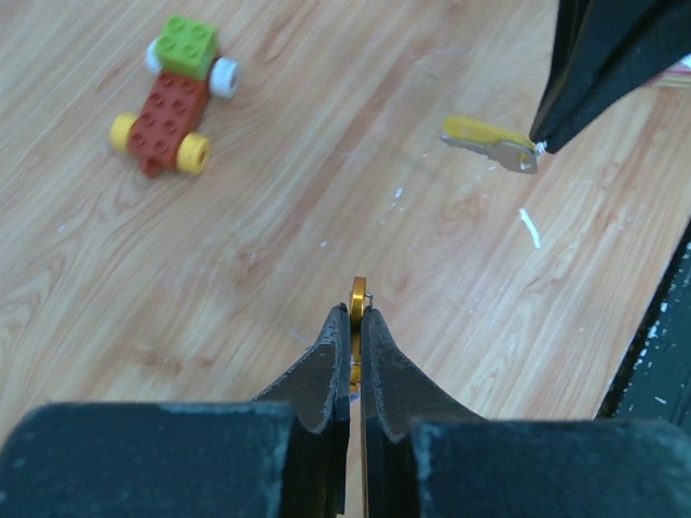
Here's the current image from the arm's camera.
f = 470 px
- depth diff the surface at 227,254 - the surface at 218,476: 30.7 cm
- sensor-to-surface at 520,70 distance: 38.8 cm
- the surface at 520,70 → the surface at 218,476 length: 42.6 cm
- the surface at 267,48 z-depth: 37.4 cm
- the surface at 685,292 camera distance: 35.9 cm
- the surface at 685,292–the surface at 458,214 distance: 19.3 cm
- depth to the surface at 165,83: 32.6 cm
